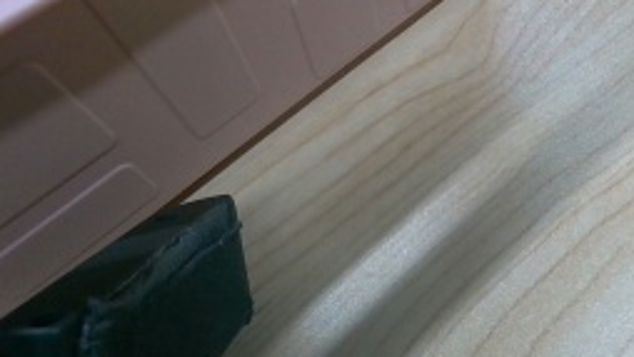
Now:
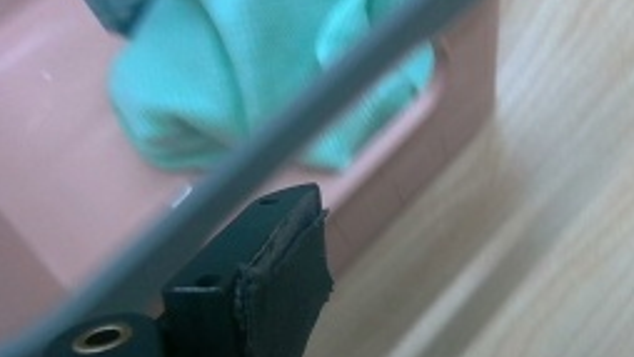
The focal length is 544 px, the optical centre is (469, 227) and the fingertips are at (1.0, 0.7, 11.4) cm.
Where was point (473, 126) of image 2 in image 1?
out of view
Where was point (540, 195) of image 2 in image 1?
[567, 92]
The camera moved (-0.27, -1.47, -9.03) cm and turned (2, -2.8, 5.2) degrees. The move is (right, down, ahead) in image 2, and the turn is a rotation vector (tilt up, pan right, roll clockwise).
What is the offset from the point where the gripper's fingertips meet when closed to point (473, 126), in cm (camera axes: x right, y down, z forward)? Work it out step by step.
Match in image 1: out of view, so can't triangulate
Estimated depth ≈ 21.1 cm
Right of the camera = (x − centre x) × depth / focal length = (473 − 469) × 21.1 / 544 = 0.2 cm
Down from the camera = (y − centre y) × depth / focal length = (126 − 227) × 21.1 / 544 = -3.9 cm
From the fingertips = (right, down, depth) − fingertips = (0.2, -3.9, 21.1) − (1.0, 0.7, 11.4) = (-0.8, -4.6, 9.7) cm
Would closing now pinch that exact spot? no
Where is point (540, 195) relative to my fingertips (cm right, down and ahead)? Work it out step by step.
Match in image 1: (567, 92)
Lens distortion: small
Without the rotation = (567, 92) rotated by (-2, 2.8, -5.2) degrees = (582, 101)
Shift in y = 101 − 195 = -94 px
Pixels from centre = 101 − 227 = -126 px
Depth = (focal length × move down − pixels from centre × move ahead) / shift = (544 × (-1.47) − (-126) × (-9.03)) / (-94) = (-799.68 − 1137.78) / (-94) = -1937.46 / (-94) = 20.6 cm
Right of the camera = (x − centre x) × depth / focal length = (540 − 469) × 20.6 / 544 = 2.7 cm
Down from the camera = (y − centre y) × depth / focal length = (195 − 227) × 20.6 / 544 = -1.2 cm
From the fingertips = (right, down, depth) − fingertips = (2.7, -1.2, 20.6) − (1.0, 0.7, 11.4) = (1.7, -1.9, 9.2) cm
Would closing now pinch that exact spot? no
